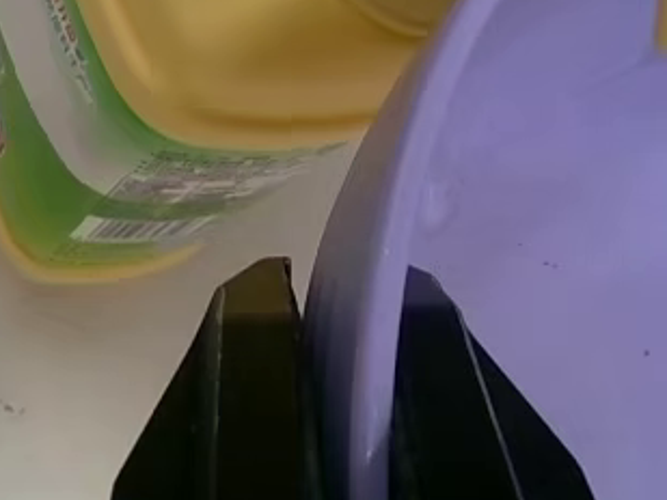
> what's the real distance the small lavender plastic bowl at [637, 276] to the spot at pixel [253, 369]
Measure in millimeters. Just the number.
86
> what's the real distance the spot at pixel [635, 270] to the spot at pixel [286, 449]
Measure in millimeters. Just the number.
89
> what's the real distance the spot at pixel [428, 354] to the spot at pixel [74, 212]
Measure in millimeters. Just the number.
118
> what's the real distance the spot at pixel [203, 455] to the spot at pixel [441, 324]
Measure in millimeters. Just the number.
25
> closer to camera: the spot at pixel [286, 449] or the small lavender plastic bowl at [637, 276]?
spot at pixel [286, 449]
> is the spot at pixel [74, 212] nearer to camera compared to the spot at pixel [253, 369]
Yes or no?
no
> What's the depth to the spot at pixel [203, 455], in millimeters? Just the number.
63
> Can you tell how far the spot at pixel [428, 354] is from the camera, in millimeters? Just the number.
73
